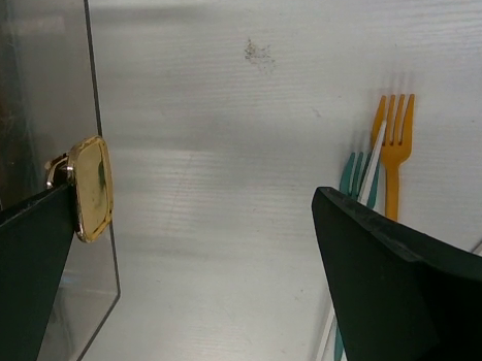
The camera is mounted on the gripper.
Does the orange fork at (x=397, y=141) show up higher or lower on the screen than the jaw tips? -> Higher
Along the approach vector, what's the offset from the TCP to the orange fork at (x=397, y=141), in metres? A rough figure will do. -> 0.07 m
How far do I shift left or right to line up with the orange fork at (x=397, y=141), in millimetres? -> Right: 118 mm
